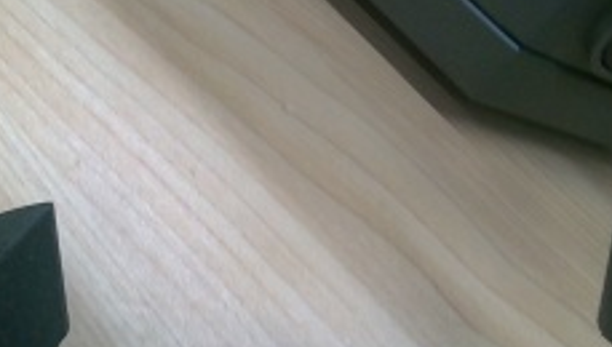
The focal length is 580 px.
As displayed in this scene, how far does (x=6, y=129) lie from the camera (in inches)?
5.24

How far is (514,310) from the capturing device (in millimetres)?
174

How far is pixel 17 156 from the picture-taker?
0.428ft

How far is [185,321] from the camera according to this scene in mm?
127

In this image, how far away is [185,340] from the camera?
0.124 m
